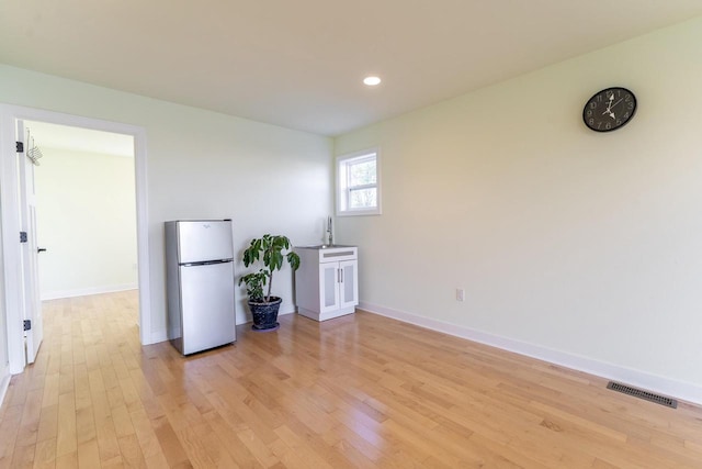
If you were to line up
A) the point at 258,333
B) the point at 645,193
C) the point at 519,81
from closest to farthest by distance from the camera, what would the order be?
the point at 645,193, the point at 519,81, the point at 258,333

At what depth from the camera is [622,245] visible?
7.80ft

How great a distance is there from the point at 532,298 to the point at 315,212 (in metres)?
2.96

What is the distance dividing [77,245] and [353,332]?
533 centimetres

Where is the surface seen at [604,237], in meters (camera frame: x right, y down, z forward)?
(1.95, 0.03, 2.45)

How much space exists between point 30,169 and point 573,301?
16.3ft

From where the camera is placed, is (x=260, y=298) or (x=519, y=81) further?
(x=260, y=298)

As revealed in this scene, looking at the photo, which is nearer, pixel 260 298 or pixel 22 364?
pixel 22 364

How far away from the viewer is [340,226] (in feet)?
15.8

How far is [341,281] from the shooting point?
416 centimetres

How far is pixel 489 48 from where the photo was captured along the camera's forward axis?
2395 millimetres

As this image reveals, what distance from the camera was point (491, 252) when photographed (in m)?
3.11

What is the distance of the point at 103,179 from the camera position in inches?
229

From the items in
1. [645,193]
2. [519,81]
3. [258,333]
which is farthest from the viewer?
[258,333]

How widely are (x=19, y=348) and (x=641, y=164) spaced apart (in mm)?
5039

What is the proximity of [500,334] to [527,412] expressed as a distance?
1104 millimetres

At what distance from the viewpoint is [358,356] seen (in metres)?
2.91

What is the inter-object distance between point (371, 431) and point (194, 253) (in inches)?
86.9

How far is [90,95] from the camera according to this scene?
2941mm

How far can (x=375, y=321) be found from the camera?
13.0 feet

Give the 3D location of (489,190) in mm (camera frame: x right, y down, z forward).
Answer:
(1348, -426, 3105)

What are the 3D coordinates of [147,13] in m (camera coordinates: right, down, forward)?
(-1.25, -1.35, 1.96)

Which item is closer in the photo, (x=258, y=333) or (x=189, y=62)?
(x=189, y=62)
